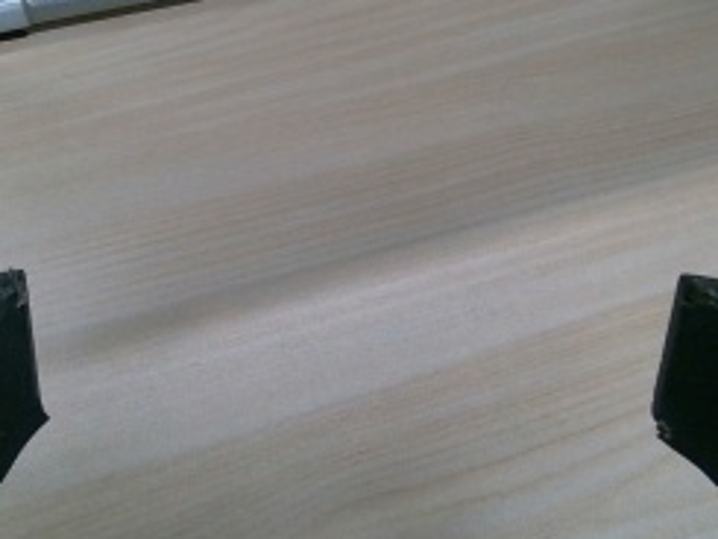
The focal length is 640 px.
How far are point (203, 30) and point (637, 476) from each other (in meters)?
0.162

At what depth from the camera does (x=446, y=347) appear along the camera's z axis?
14.9 centimetres

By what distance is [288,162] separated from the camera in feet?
0.550

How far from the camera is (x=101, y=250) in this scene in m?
0.146

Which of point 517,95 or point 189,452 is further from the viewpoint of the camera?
point 517,95

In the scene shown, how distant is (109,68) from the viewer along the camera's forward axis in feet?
0.568

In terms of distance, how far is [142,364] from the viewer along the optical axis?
5.28 inches

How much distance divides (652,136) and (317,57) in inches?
3.94

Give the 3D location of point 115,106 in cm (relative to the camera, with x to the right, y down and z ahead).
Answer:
(-6.7, -4.5, 16.7)

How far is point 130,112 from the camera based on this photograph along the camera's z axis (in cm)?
16.7

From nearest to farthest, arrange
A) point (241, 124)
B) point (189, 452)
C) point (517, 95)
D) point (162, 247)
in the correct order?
point (189, 452) → point (162, 247) → point (241, 124) → point (517, 95)

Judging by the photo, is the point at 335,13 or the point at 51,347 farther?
the point at 335,13

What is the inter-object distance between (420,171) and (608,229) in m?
0.051

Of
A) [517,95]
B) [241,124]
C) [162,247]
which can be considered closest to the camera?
[162,247]

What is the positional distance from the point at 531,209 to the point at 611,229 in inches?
0.83

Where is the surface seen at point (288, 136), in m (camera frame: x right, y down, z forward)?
(-0.019, -0.036, 0.172)

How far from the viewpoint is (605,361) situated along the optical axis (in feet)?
0.507

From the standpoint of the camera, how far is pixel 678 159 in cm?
19.1

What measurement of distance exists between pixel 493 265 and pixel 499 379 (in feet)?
0.098

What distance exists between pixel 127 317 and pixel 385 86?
10.0cm

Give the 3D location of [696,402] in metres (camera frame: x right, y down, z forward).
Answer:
(0.044, 0.018, 0.089)

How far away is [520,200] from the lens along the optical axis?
174mm

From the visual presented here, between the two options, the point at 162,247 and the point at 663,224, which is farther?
the point at 663,224
